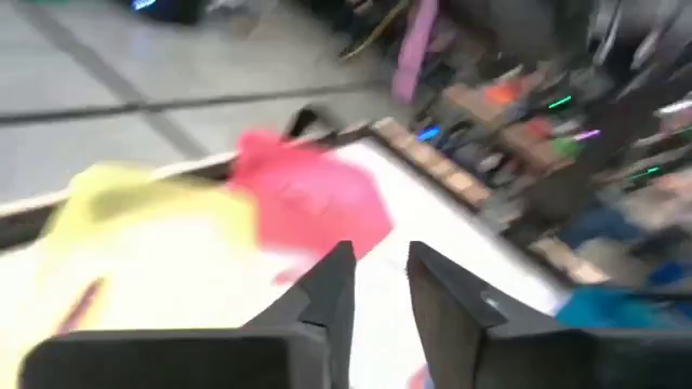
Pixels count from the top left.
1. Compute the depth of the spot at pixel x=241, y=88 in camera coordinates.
246.1 cm
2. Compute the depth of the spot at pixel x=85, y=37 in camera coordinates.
203.6 cm
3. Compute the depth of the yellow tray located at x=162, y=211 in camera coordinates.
31.8 cm
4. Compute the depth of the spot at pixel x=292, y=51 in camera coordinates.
370.1 cm
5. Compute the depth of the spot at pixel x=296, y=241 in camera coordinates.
39.5 cm
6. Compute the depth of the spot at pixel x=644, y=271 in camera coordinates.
322.5 cm
